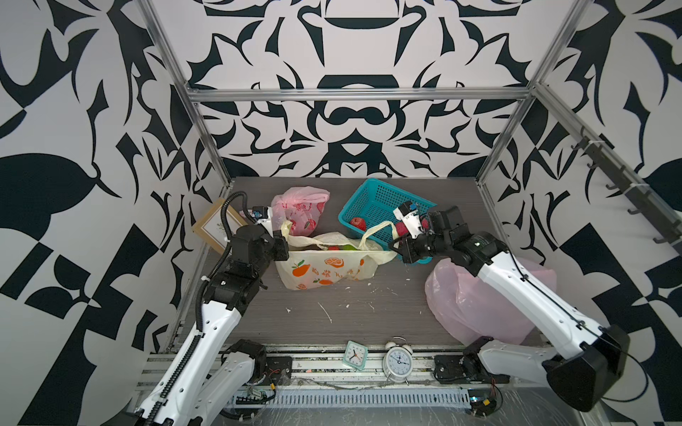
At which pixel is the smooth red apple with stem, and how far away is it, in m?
(356, 222), 1.009 m
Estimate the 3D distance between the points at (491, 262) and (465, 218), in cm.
66.7
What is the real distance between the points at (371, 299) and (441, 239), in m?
0.380
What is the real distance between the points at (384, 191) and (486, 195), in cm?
51.8
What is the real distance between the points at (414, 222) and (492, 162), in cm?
71.4
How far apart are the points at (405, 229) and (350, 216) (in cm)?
37.8
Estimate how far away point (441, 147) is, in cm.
115.7
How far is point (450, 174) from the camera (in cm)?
125.2
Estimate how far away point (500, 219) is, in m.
1.149
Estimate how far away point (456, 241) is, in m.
0.573
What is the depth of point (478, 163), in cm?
120.9
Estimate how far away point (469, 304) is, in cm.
67.8
